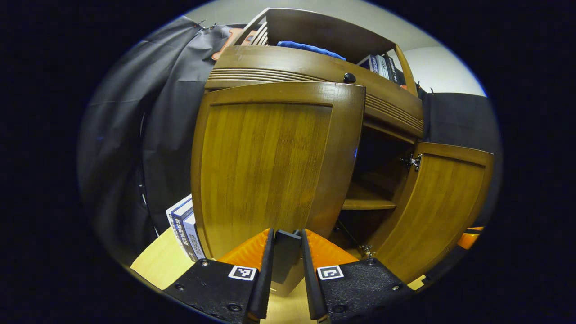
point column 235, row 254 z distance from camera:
86mm
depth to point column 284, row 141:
172mm
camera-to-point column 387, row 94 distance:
235mm
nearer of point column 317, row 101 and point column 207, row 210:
Point column 317, row 101
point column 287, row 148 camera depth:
172mm
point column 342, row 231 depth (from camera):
575mm
